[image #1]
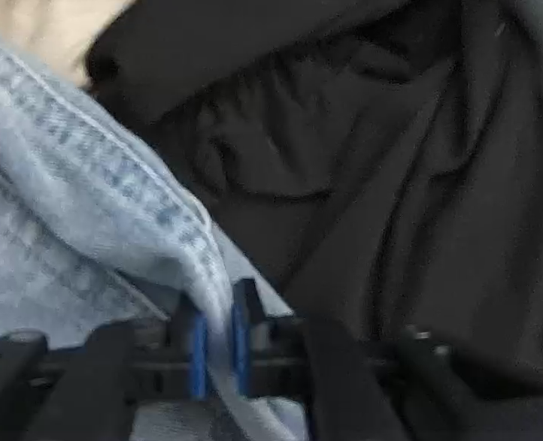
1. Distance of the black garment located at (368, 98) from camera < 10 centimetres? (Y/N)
N.
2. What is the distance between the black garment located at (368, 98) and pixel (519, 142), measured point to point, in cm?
5.8 centimetres.
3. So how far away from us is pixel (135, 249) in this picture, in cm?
12.7 centimetres.
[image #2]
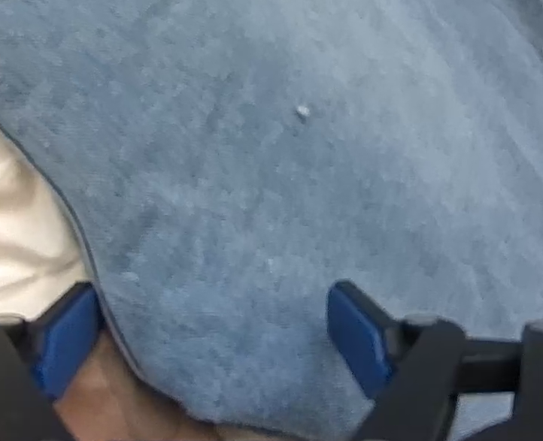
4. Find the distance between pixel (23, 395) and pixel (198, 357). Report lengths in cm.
7.9 centimetres.
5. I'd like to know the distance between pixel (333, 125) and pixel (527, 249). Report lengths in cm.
11.3 centimetres.
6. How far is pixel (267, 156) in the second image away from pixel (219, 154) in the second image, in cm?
1.6 centimetres.
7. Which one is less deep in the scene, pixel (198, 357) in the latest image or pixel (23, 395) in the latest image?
Pixel (23, 395) in the latest image.
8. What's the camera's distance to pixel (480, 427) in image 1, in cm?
6.8 centimetres.
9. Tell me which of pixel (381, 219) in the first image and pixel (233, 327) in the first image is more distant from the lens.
Pixel (381, 219) in the first image.
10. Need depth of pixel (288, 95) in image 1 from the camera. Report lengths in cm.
18.0 centimetres.
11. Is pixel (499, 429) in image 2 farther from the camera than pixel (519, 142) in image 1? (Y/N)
N.
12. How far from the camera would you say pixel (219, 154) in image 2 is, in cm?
16.5 centimetres.
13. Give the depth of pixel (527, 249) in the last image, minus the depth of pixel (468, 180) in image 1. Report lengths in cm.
5.5 centimetres.
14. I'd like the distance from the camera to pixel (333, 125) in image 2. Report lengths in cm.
18.5 centimetres.
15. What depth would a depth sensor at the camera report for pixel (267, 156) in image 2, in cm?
17.3 centimetres.
